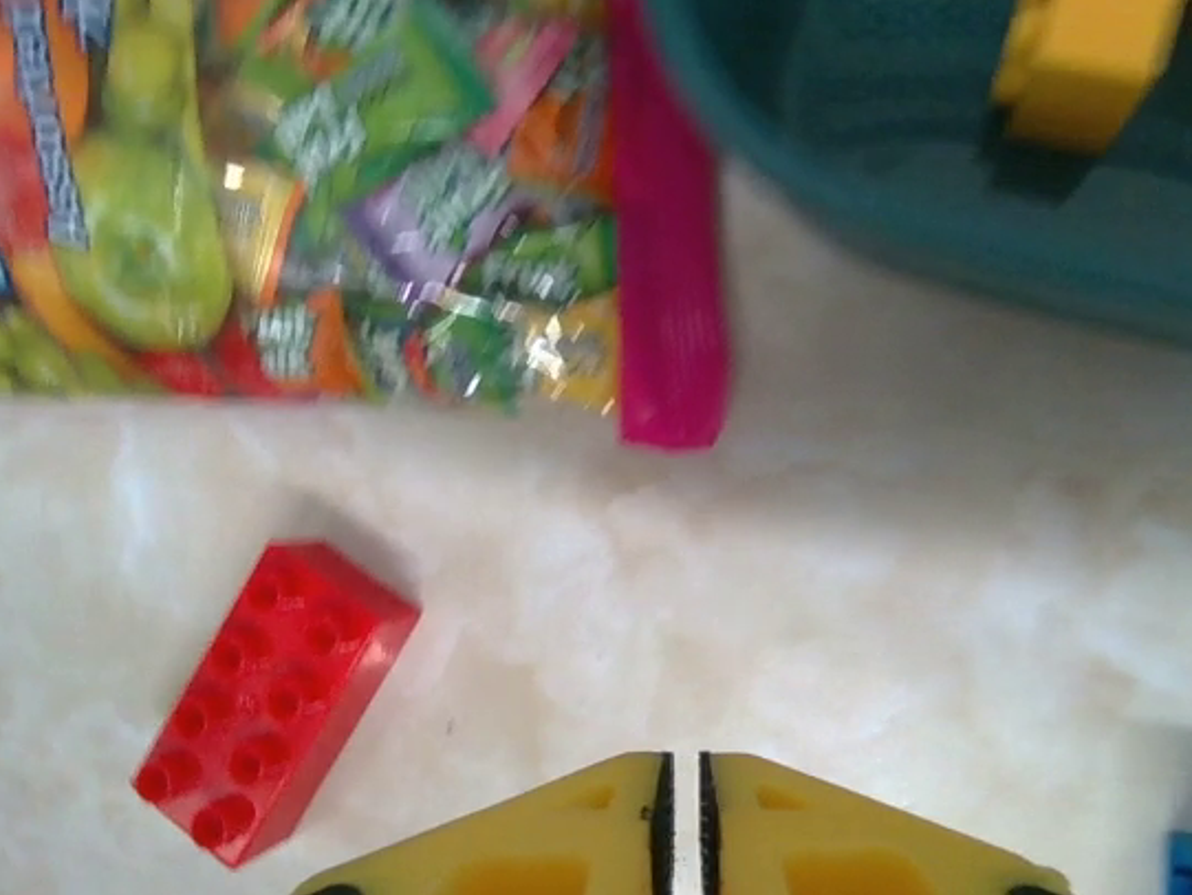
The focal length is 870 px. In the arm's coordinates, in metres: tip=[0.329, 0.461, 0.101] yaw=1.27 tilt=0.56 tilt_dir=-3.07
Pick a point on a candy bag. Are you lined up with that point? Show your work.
Candy bag: pixel (311, 151)
Spot straight below the gripper: (780, 666)
Error right in the image ≈ -0.085 m
Error up in the image ≈ 0.101 m
Image right, in the arm's axes = (cos(yaw), sin(yaw)) = (cos(1.27), sin(1.27)) = (0.296, 0.955)
Image up, in the arm's axes = (-sin(yaw), cos(yaw)) = (-0.955, 0.296)
Move = error right × image right + error up × image up = -0.085 × (0.296, 0.955) + 0.101 × (-0.955, 0.296) = (-0.122, -0.051) m
New position = tip + move = (0.329, 0.461) + (-0.122, -0.051) = (0.207, 0.410) m
Length of the move = √((-0.122)² + (-0.051)²) = 0.132 m
Lined up (within 0.02 m)? 0.132 ≥ 0.02, so no
